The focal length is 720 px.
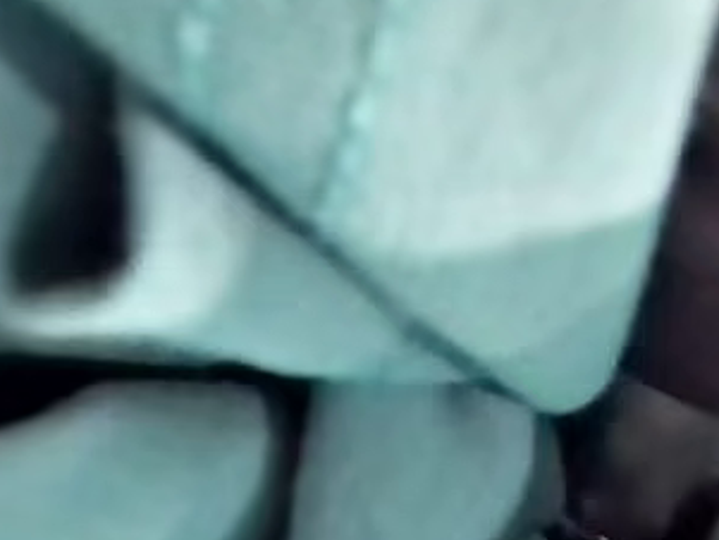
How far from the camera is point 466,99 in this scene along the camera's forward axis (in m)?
0.061

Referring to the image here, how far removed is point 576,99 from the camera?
6.2 centimetres

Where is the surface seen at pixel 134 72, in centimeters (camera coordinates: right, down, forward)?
(-1.6, -1.4, 5.4)

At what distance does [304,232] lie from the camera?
58 millimetres

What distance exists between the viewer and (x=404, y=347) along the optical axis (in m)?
0.066

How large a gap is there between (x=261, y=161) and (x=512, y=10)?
0.91 inches

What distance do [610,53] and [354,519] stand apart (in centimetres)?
4.6

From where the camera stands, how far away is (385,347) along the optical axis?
66 millimetres

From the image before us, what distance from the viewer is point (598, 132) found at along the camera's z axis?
2.46 inches

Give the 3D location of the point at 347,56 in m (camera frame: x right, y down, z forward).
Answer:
(-0.001, -0.018, 0.063)

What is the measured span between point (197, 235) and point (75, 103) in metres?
0.014

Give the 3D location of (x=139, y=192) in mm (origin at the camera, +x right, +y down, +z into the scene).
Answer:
(-16, -6, 53)

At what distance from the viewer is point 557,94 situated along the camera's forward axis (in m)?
0.062

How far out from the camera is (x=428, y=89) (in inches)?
2.47

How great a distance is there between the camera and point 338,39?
0.062m

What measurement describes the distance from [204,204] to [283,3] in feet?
0.056
